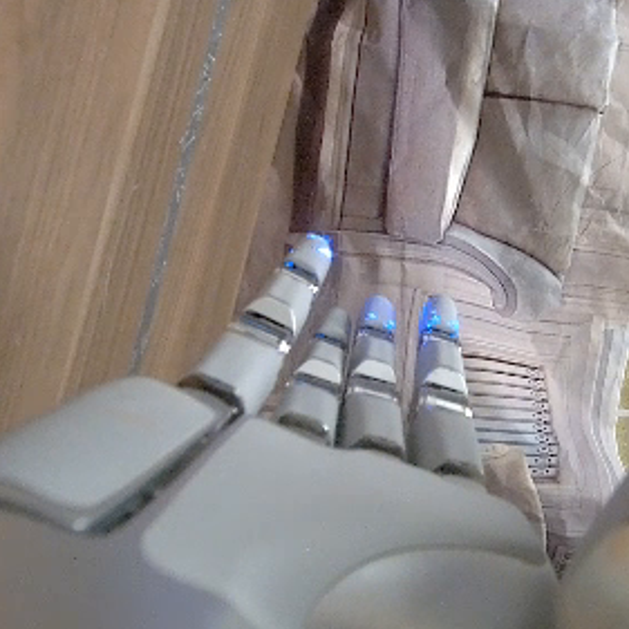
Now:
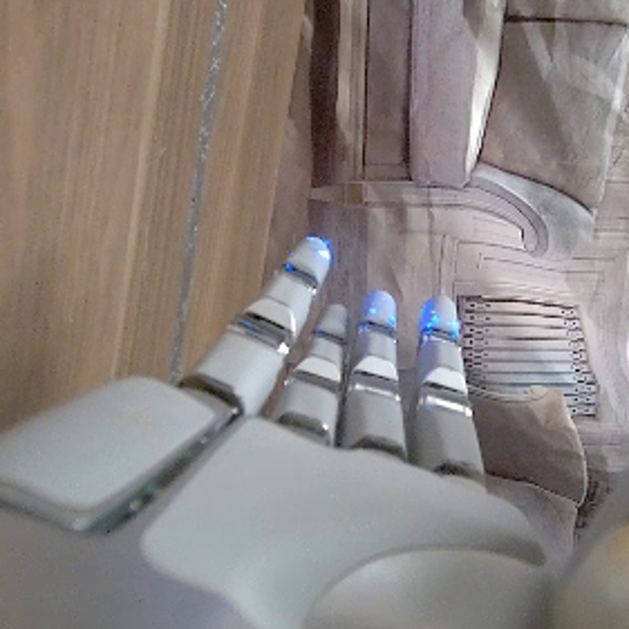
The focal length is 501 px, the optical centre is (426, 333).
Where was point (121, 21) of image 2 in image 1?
[105, 66]
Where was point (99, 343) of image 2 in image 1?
[47, 369]
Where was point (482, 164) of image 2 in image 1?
[456, 224]
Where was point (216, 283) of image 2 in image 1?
[180, 319]
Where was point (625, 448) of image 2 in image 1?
[585, 513]
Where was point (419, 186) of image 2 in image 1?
[394, 240]
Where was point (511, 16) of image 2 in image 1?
[490, 92]
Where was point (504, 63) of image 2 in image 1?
[482, 134]
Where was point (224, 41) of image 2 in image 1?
[210, 91]
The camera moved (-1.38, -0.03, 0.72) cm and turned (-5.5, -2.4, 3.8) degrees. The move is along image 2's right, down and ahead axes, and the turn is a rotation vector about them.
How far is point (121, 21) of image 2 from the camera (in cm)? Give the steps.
Match in image 1: (105, 66)
Lens distortion: small, but non-square pixels can throw off triangulation
Estimated depth ≈ 22.1 cm
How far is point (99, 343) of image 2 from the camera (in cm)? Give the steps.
Match in image 1: (47, 369)
Lens distortion: small
With the camera's turn undone = (47, 369) rotated by (5.5, 2.4, -3.8) degrees = (82, 344)
Parallax in x = 82 - 99 = -17 px
Pixels from centre = 82 - 426 = -344 px
Depth = (focal length · move right - pixels from centre · move ahead) / parallax = (501 · (-1.38) - (-344) · 0.72) / (-17) = (-691.38 - (-247.68)) / (-17) = -443.7 / (-17) = 26.1 cm
